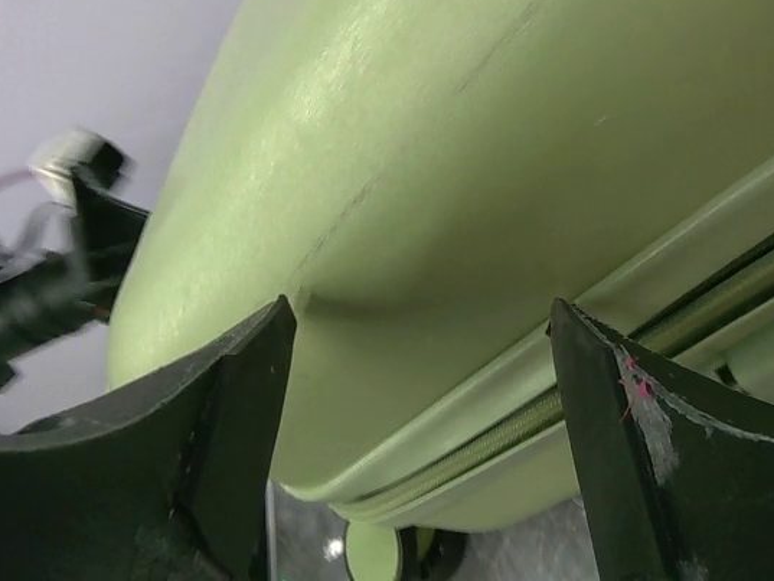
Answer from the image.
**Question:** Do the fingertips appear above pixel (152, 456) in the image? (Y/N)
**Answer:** Y

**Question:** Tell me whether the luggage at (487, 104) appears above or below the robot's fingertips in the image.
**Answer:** above

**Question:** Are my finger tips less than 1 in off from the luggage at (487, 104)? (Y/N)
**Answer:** N

